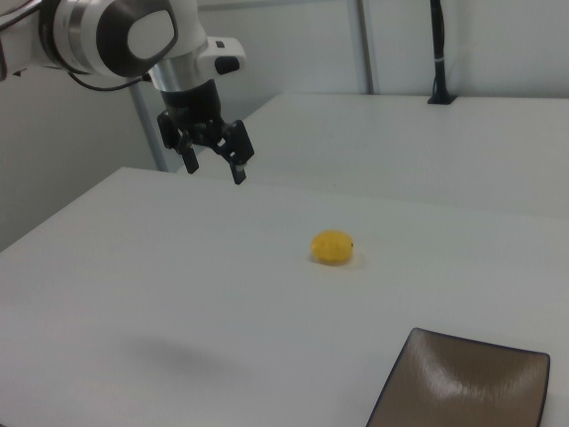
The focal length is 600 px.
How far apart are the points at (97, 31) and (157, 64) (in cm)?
12.1
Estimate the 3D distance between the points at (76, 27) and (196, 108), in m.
0.193
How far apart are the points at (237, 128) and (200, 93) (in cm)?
6.9
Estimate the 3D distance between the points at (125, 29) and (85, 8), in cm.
5.2
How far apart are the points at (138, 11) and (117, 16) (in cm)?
2.5
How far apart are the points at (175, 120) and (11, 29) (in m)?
0.231
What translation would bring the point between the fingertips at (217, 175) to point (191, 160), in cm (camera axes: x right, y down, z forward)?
-4.1, -2.5, 0.6
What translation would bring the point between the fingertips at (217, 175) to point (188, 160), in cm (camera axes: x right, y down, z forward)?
-4.5, -2.5, 0.0
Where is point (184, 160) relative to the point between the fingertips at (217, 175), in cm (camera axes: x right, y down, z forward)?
-5.0, -2.4, -0.4
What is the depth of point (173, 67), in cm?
77.3
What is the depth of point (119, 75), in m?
0.698
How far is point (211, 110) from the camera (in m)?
0.836
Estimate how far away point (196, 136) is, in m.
0.880
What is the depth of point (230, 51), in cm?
79.9
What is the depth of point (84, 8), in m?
0.670
